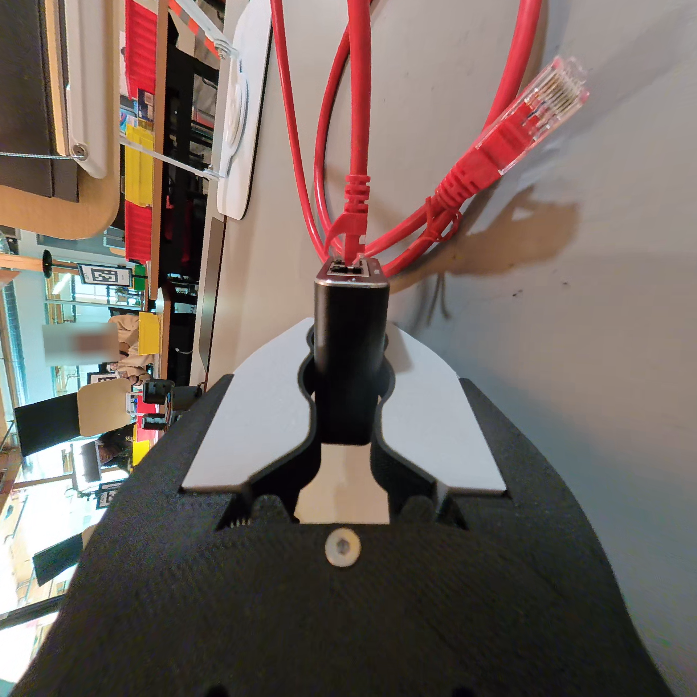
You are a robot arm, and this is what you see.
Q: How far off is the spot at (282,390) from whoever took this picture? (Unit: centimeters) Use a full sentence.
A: Looking through the camera, the spot at (282,390) is about 8.9 centimeters away.
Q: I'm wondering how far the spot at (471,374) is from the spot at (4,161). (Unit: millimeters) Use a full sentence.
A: The spot at (4,161) and the spot at (471,374) sit about 392 millimeters from each other.
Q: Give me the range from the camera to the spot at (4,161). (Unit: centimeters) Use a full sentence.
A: In this image, the depth of the spot at (4,161) is roughly 24.2 centimeters.
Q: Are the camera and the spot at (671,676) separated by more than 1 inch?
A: yes
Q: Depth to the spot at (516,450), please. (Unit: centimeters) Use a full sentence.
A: The camera is separated from the spot at (516,450) by 7.1 centimeters.
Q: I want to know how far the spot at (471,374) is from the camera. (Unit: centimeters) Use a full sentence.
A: Seen from the camera, the spot at (471,374) lies at a depth of 10.8 centimeters.
